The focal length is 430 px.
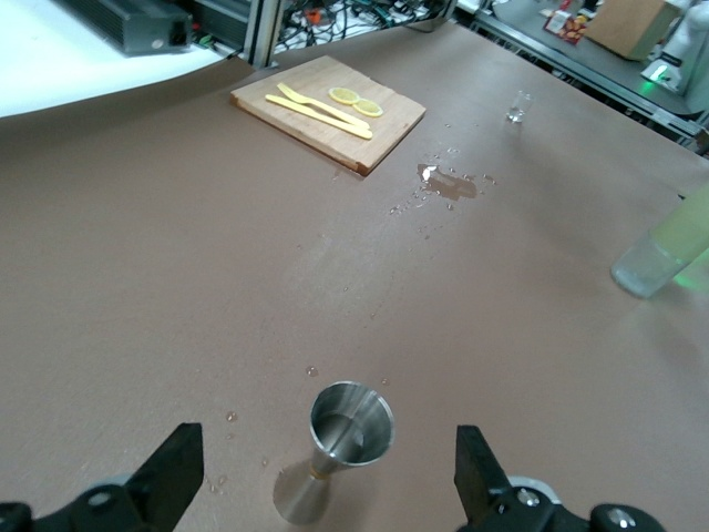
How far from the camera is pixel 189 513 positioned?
27.5 centimetres

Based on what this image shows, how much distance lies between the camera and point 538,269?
2.041 feet

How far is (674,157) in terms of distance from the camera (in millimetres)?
1372

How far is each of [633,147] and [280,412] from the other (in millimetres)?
1385

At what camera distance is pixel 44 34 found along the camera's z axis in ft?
1.994

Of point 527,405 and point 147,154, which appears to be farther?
point 147,154

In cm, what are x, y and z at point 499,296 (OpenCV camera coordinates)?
(17.9, 3.3, 54.5)

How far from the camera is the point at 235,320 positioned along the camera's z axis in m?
0.388

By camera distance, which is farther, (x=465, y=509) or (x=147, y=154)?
(x=147, y=154)

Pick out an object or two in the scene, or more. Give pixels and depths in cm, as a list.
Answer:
- steel jigger (349, 427): 25.6 cm

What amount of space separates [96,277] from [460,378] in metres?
0.350

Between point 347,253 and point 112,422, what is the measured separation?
289mm

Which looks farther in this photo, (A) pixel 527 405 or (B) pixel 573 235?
(B) pixel 573 235

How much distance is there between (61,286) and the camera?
352mm

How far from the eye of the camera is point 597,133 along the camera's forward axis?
4.118 ft

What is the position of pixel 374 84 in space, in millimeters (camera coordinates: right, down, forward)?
(33, -370, 852)

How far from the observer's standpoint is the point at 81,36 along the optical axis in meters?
0.640

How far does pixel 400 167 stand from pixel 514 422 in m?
0.422
